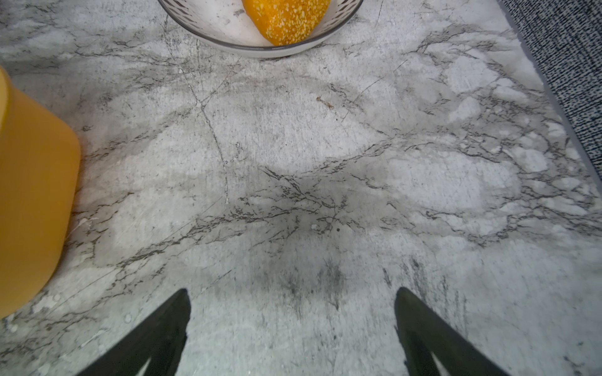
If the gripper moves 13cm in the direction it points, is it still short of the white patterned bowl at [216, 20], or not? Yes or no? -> Yes
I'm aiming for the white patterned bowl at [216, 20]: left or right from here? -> Left, as far as I can tell.
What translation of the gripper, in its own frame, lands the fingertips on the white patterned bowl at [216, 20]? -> Shift 8.3cm left, 13.2cm up and 20.6cm forward.
